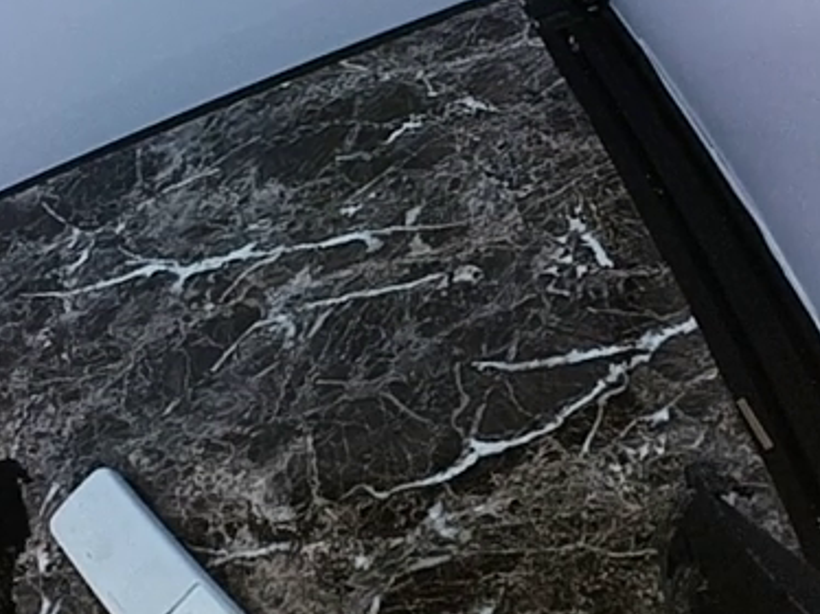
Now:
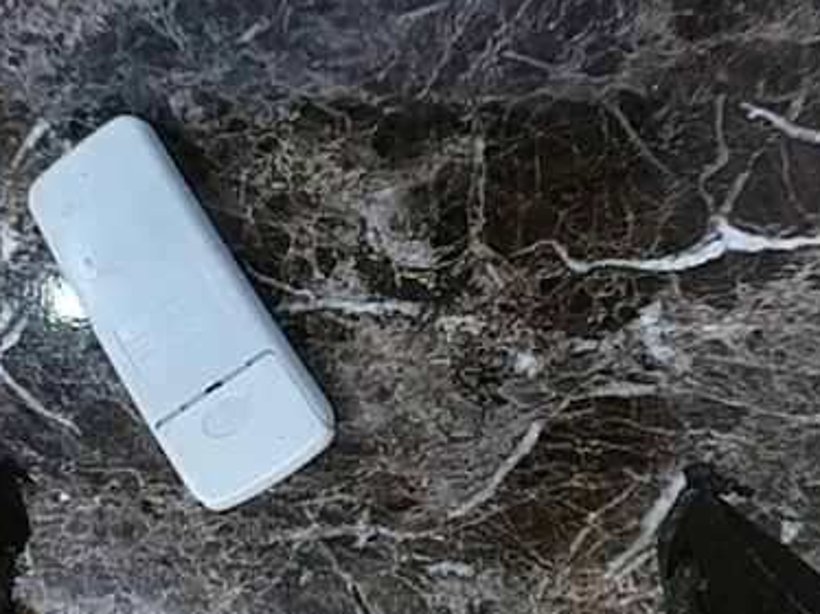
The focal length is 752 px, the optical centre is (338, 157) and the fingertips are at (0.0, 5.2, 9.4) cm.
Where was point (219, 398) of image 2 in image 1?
out of view
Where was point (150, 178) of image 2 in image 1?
[118, 498]
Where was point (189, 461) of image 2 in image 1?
out of view
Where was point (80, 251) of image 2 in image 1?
[83, 550]
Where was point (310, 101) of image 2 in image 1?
[209, 440]
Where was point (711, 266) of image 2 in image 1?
[470, 470]
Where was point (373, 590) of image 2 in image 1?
out of view
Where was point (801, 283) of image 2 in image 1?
[540, 461]
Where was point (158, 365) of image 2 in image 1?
[136, 606]
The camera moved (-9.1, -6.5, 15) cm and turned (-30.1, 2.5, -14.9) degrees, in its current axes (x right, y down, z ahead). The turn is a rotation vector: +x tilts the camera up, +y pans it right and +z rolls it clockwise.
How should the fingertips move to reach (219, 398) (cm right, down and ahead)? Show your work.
In image 1: out of view, so can't triangulate
Depth ≈ 22.8 cm
Right of the camera ≈ -3.8 cm
Down from the camera ≈ 7.6 cm
Offset = (right, down, depth) - fingertips = (-3.8, 7.6, 22.8) - (0.0, 5.2, 9.4) = (-3.8, 2.4, 13.4) cm
Between the fingers? no
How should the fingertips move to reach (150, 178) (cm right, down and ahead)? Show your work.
In image 1: (118, 498)
Lens distortion: too large to triangulate
Depth ≈ 25.0 cm
Right of the camera ≈ -6.4 cm
Down from the camera ≈ 0.7 cm
Offset = (right, down, depth) - fingertips = (-6.4, 0.7, 25.0) - (0.0, 5.2, 9.4) = (-6.4, -4.5, 15.6) cm
Between the fingers? no
